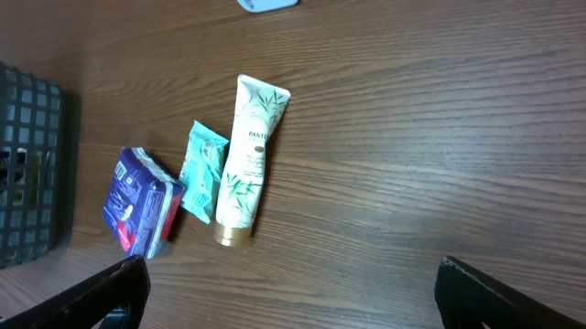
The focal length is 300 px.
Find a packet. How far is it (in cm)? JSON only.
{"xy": [200, 176], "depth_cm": 42.5}
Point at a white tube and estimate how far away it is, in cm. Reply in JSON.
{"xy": [261, 99], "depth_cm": 36.6}
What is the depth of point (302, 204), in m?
0.380
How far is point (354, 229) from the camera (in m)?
0.348
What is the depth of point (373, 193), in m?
0.341
